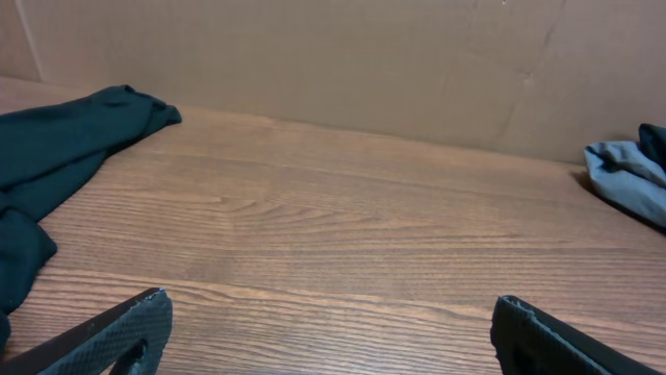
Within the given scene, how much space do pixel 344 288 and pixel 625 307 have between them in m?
0.30

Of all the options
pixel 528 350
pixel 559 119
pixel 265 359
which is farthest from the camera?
pixel 559 119

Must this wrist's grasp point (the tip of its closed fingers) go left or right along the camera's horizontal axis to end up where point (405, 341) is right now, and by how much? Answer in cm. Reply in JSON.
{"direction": "right", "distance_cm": 5.9}

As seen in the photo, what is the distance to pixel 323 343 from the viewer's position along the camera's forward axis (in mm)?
259

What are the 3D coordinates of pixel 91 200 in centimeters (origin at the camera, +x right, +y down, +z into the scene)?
(-24.8, 1.3, 34.2)

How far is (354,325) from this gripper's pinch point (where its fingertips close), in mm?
199

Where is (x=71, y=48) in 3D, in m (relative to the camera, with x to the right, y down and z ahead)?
(-0.415, -0.221, 0.529)

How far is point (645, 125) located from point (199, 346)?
724mm

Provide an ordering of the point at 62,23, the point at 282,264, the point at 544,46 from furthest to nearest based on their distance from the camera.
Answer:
1. the point at 544,46
2. the point at 62,23
3. the point at 282,264

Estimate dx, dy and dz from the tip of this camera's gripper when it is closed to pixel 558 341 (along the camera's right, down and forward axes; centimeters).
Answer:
(4.7, -0.2, -2.7)

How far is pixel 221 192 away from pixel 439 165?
1.159 ft

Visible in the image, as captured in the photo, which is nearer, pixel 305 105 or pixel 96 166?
pixel 96 166

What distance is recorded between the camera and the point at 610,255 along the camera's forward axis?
1.400ft

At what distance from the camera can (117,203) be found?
34.6cm

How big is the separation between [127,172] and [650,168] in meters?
0.74

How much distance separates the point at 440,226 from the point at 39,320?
15.19 inches

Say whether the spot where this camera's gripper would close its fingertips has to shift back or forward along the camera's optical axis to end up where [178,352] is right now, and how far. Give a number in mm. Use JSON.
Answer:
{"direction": "forward", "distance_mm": 137}

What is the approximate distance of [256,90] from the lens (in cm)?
57.7

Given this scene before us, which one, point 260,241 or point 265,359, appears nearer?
point 265,359

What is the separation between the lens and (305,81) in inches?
22.56

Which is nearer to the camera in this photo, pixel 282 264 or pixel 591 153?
pixel 282 264

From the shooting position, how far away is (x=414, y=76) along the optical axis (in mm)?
577

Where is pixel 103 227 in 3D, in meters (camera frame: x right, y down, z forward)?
(-0.217, 0.037, 0.316)

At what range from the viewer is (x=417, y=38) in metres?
0.54

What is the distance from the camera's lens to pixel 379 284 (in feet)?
1.04

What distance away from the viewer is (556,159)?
68.0cm

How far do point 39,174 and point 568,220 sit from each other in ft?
2.13
